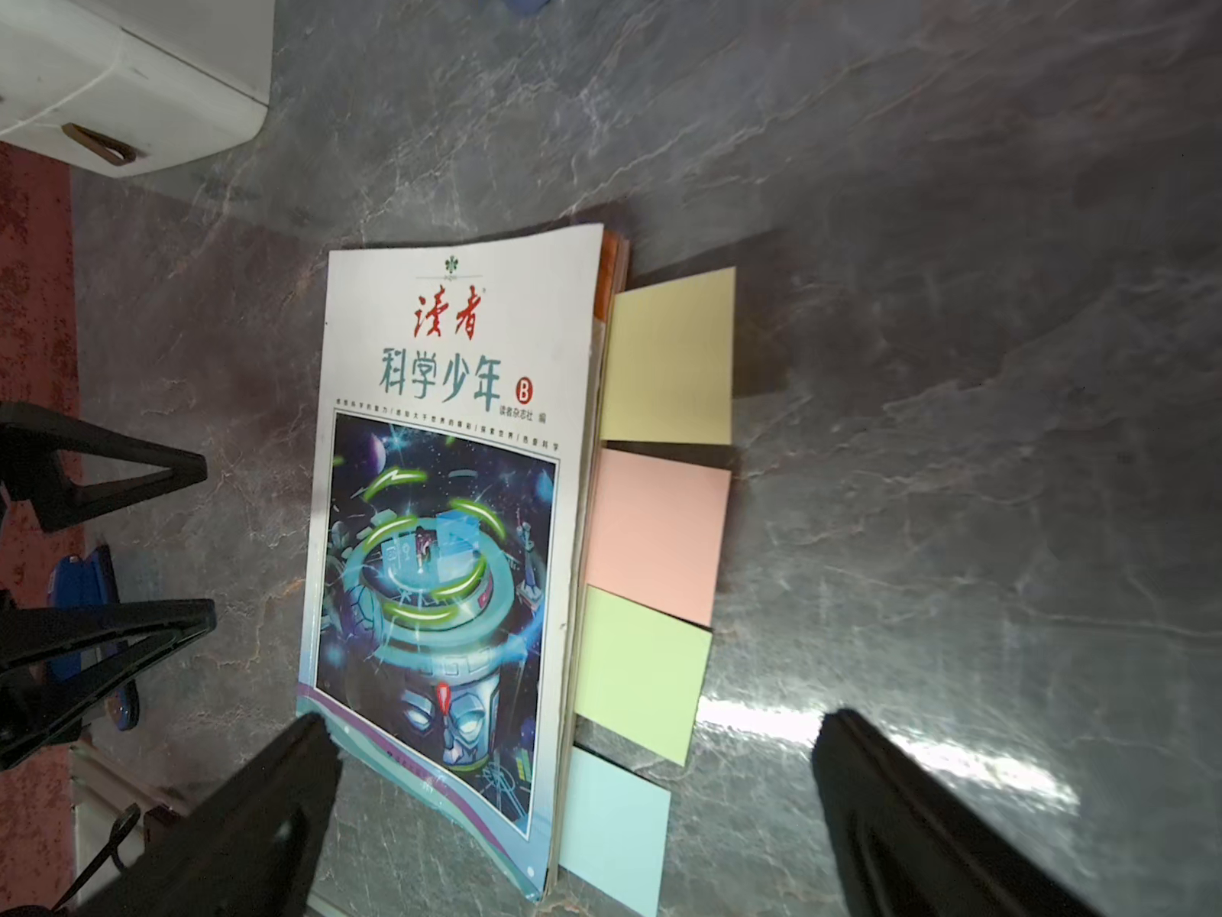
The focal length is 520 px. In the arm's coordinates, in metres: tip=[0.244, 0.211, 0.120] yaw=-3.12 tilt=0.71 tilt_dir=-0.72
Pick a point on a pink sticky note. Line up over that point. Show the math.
Pink sticky note: pixel (657, 517)
Spot straight below the gripper: (734, 601)
Error right in the picture ~ -0.027 m
Error up in the picture ~ 0.028 m
Picture right, in the arm's axes = (cos(yaw), sin(yaw)) = (cos(-3.12), sin(-3.12)) = (-1.000, -0.022)
Picture up, in the arm's axes = (-sin(yaw), cos(yaw)) = (0.022, -1.000)
Move = error right * picture right + error up * picture up = -0.027 * (-1.000, -0.022) + 0.028 * (0.022, -1.000) = (0.028, -0.027) m
Target = tip + move = (0.244, 0.211) + (0.028, -0.027) = (0.272, 0.184) m
Distance to move = sqrt(0.028**2 + (-0.027)**2) = 0.039 m
Lined up already (within 0.02 m)? 0.039 >= 0.02, so no
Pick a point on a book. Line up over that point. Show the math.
Book: pixel (464, 332)
Spot straight below the gripper: (734, 601)
Error right in the picture ~ -0.129 m
Error up in the picture ~ 0.104 m
Picture right, in the arm's axes = (cos(yaw), sin(yaw)) = (cos(-3.12), sin(-3.12)) = (-1.000, -0.022)
Picture up, in the arm's axes = (-sin(yaw), cos(yaw)) = (0.022, -1.000)
Move = error right * picture right + error up * picture up = -0.129 * (-1.000, -0.022) + 0.104 * (0.022, -1.000) = (0.131, -0.101) m
Target = tip + move = (0.244, 0.211) + (0.131, -0.101) = (0.375, 0.110) m
Distance to move = sqrt(0.131**2 + (-0.101)**2) = 0.165 m
Lined up already (within 0.02 m)? 0.165 >= 0.02, so no
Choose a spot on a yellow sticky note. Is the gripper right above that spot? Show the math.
Yellow sticky note: pixel (667, 371)
Spot straight below the gripper: (734, 601)
Error right in the picture ~ -0.025 m
Error up in the picture ~ 0.080 m
Picture right, in the arm's axes = (cos(yaw), sin(yaw)) = (cos(-3.12), sin(-3.12)) = (-1.000, -0.022)
Picture up, in the arm's axes = (-sin(yaw), cos(yaw)) = (0.022, -1.000)
Move = error right * picture right + error up * picture up = -0.025 * (-1.000, -0.022) + 0.080 * (0.022, -1.000) = (0.027, -0.079) m
Target = tip + move = (0.244, 0.211) + (0.027, -0.079) = (0.271, 0.132) m
Distance to move = sqrt(0.027**2 + (-0.079)**2) = 0.083 m
Lined up (within 0.02 m)? 0.083 >= 0.02, so no
